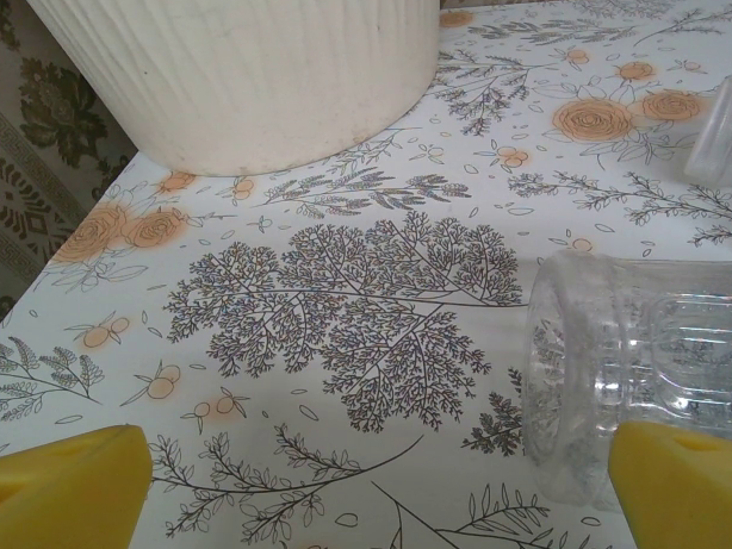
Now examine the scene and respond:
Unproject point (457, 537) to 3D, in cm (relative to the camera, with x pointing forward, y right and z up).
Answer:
(13.5, 2.7, -7.7)

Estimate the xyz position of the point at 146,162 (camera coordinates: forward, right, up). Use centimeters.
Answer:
(29.3, -13.9, 7.1)

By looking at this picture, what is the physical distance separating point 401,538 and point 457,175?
6.57 inches

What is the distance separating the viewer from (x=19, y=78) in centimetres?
28.9

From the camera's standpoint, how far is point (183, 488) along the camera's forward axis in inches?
6.21

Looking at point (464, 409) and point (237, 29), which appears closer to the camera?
point (464, 409)

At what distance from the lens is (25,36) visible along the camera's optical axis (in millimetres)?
292

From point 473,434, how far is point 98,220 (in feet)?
0.760

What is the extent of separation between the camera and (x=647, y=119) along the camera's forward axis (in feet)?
0.788

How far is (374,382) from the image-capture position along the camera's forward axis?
0.171 metres

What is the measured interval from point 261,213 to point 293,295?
0.060 meters

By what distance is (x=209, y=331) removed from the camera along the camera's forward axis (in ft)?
0.652

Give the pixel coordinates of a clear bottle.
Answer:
[634, 372]

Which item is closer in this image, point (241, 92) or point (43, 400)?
point (43, 400)

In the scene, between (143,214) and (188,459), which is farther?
(143,214)

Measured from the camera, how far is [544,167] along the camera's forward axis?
23.0cm

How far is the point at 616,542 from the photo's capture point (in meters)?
0.128

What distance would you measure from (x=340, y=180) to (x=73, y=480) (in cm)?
19.7
